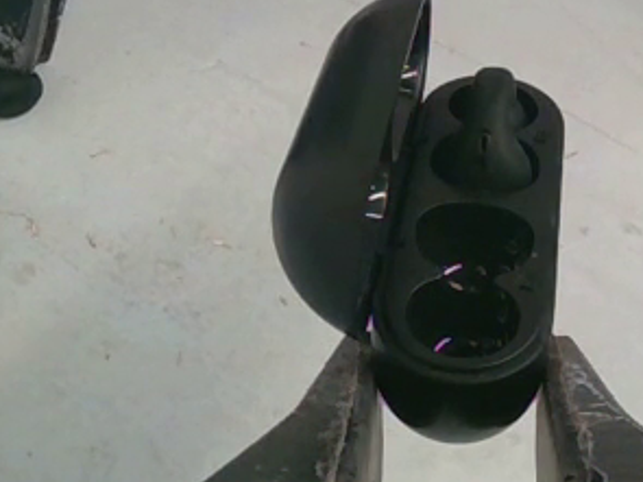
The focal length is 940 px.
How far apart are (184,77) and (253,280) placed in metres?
0.094

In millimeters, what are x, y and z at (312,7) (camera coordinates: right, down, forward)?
(-2, -94, 384)

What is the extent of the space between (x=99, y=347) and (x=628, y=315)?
0.164 meters

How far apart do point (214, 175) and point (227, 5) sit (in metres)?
0.089

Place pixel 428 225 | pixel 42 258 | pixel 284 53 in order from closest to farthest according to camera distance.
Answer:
pixel 428 225 < pixel 42 258 < pixel 284 53

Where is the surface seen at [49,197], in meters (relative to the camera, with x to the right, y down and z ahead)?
(-0.085, -0.014, 0.318)

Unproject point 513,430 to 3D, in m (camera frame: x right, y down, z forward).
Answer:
(0.057, 0.056, 0.271)

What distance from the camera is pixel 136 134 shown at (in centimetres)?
33.7

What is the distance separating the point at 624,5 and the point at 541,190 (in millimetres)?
296

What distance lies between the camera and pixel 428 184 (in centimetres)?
13.5

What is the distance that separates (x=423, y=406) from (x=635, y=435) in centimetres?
2.9

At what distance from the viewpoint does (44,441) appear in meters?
0.267

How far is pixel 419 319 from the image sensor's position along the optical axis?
12.3cm

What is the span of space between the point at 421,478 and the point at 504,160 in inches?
5.84

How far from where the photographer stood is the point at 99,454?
26.5cm

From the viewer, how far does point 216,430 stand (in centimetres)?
26.9

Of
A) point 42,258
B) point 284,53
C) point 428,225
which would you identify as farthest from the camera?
point 284,53

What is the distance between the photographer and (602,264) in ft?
1.015

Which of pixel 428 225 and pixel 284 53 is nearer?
pixel 428 225

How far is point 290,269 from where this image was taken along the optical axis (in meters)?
0.119

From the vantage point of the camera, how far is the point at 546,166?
0.457 feet
